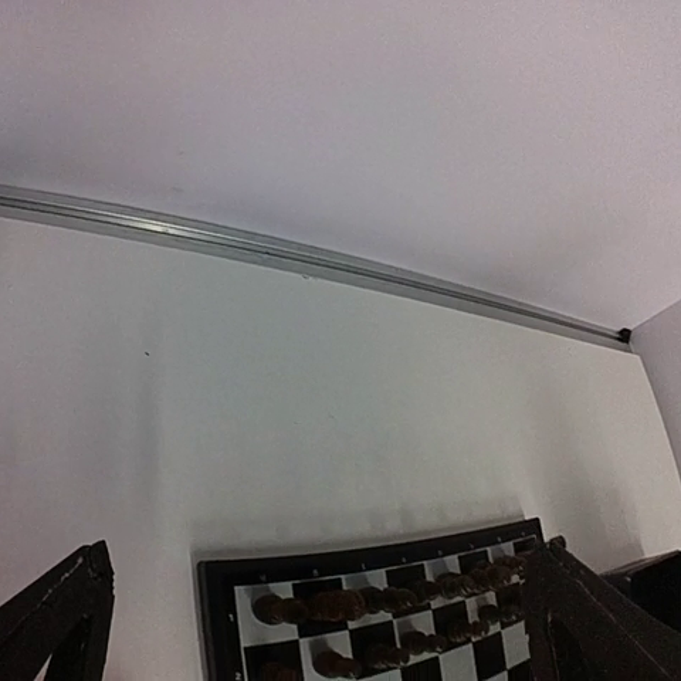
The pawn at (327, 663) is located 17.5 centimetres from the end effector's fingertips.
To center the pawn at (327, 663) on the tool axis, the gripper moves 0.5 centimetres to the right and 16.5 centimetres down.
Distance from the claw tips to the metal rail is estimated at 36.8 centimetres.
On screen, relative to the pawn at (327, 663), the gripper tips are higher.
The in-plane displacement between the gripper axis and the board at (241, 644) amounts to 3.8 centimetres to the left and 14.3 centimetres down.
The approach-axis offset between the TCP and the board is 5.8 centimetres.
